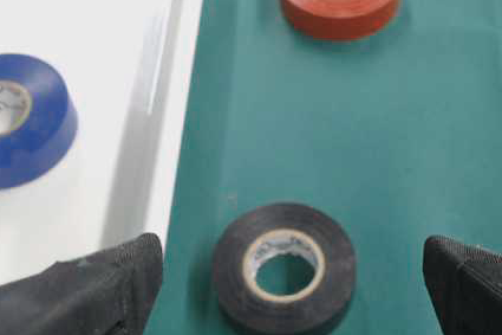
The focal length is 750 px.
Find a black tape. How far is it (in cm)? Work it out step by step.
Location: (282, 322)
Endpoints: (213, 276), (354, 276)
Size in pixels = 354 − 213 = 141 px
True size ≈ 6.3 cm
Distance from the camera = focal length × true size / size in pixels = 750 × 6.3 / 141 = 33.5 cm
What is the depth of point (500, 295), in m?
0.121
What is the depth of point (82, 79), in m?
0.419
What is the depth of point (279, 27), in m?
0.437
